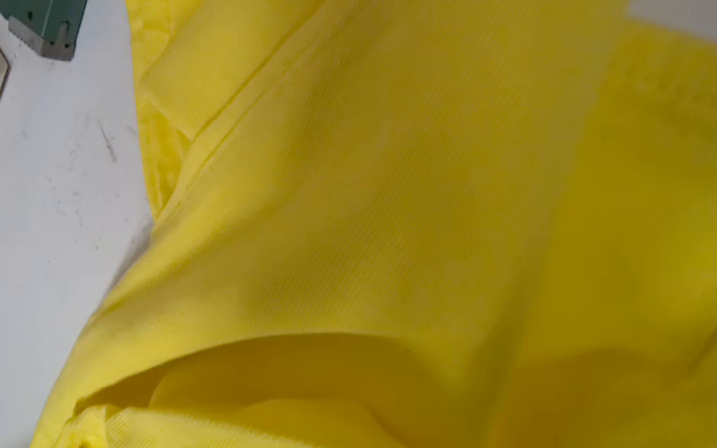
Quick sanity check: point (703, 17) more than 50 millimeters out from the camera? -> yes
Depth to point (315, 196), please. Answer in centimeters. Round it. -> about 15 centimeters
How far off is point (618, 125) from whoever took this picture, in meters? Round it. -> about 0.14 meters
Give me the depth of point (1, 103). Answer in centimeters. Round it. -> about 26 centimeters
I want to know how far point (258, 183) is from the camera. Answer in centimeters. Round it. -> about 15 centimeters
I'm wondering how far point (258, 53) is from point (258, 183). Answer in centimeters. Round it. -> about 4 centimeters
